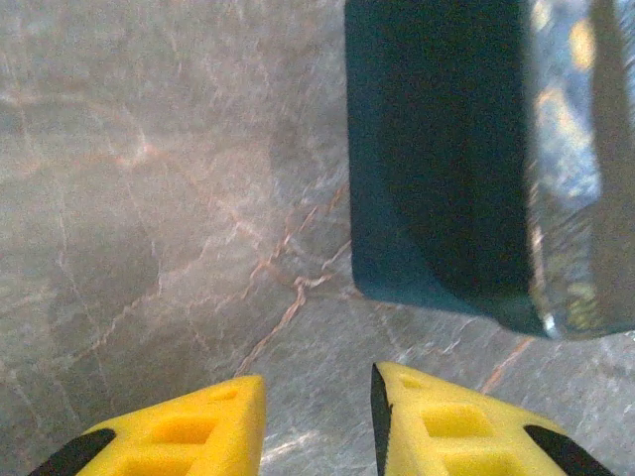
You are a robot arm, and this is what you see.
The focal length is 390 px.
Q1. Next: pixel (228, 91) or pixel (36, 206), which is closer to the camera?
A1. pixel (36, 206)

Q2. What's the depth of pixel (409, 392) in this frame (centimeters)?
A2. 7.6 cm

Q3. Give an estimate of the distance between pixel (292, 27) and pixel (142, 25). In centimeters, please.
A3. 5.1 cm

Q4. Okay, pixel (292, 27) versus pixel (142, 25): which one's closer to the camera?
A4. pixel (142, 25)

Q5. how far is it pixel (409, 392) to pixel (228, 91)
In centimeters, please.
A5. 10.5 cm

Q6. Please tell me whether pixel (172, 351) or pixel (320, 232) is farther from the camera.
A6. pixel (320, 232)

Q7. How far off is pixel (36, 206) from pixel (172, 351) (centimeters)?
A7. 5.4 cm

